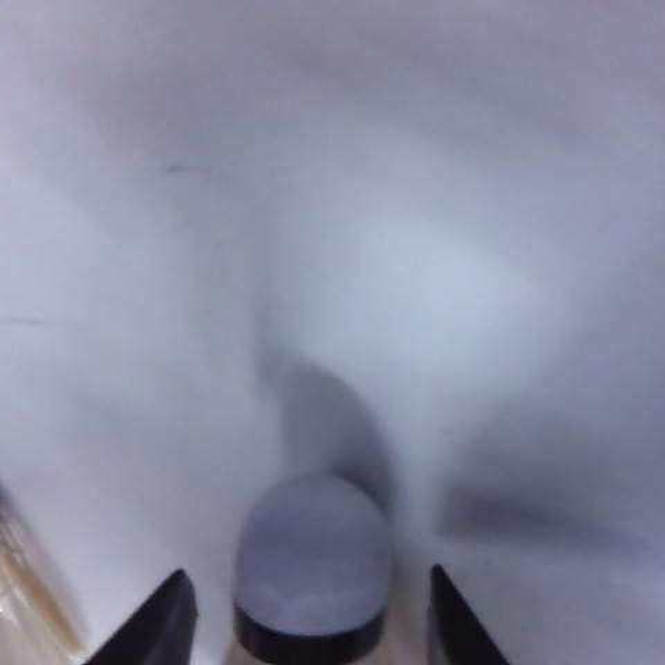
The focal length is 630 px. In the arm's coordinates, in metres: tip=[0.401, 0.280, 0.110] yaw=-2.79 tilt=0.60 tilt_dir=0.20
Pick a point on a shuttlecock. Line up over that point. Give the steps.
Shuttlecock: at (312, 588)
Going straight down, the gripper lands at: (314, 575)
Error right in the picture ≈ 0.001 m
Error up in the picture ≈ 0.000 m
Picture right, in the arm's axes = (cos(yaw), sin(yaw)) = (cos(-2.79), sin(-2.79)) = (-0.939, -0.344)
Picture up, in the arm's axes = (-sin(yaw), cos(yaw)) = (0.344, -0.939)
Move = error right · picture right + error up · picture up = 0.001 · (-0.939, -0.344) + 0.000 · (0.344, -0.939) = (-0.001, 0.000) m
Target = tip + move = (0.401, 0.280) + (-0.001, 0.000) = (0.400, 0.280) m
Distance to move = √((-0.001)² + 0.000²) = 0.001 m
Lined up already (within 0.02 m)? 0.001 < 0.02, so yes
